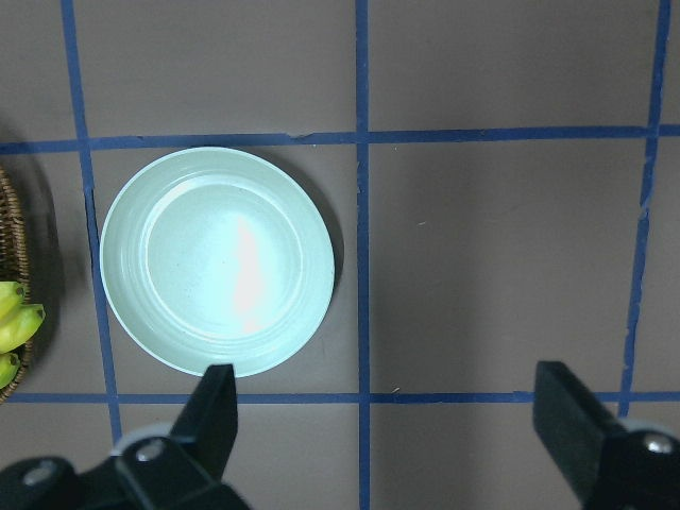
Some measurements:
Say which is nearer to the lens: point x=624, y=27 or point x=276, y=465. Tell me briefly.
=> In the comparison between point x=624, y=27 and point x=276, y=465, the closer to the camera is point x=624, y=27.
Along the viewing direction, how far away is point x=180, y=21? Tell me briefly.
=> Seen from the camera, point x=180, y=21 lies at a depth of 406 mm.
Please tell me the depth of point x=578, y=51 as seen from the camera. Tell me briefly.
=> The camera sees point x=578, y=51 at a depth of 399 mm.
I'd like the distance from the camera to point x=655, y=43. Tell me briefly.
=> Point x=655, y=43 has a depth from the camera of 396 mm.
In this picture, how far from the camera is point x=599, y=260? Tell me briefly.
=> Seen from the camera, point x=599, y=260 lies at a depth of 435 mm.
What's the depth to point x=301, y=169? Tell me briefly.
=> Relative to the camera, point x=301, y=169 sits at a depth of 426 mm.
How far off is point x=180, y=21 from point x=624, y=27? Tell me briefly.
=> Measured point to point, point x=624, y=27 and point x=180, y=21 are 357 mm apart.
